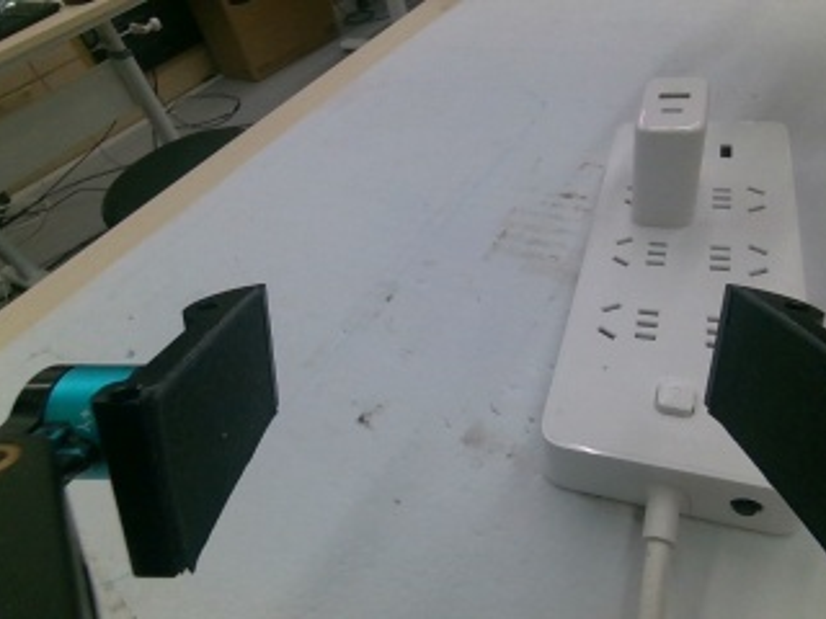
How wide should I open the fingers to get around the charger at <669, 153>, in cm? 2.5
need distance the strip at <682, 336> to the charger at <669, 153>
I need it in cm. 7.7
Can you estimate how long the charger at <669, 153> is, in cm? 6.4
